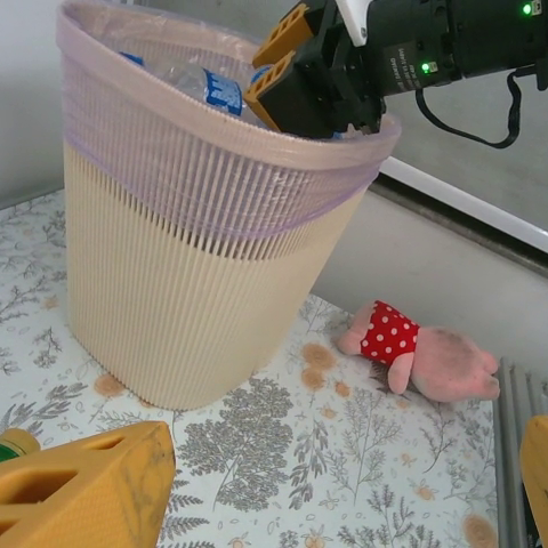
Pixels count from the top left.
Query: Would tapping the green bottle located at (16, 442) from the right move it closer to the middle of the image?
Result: no
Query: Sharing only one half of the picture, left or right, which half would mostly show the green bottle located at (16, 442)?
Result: left
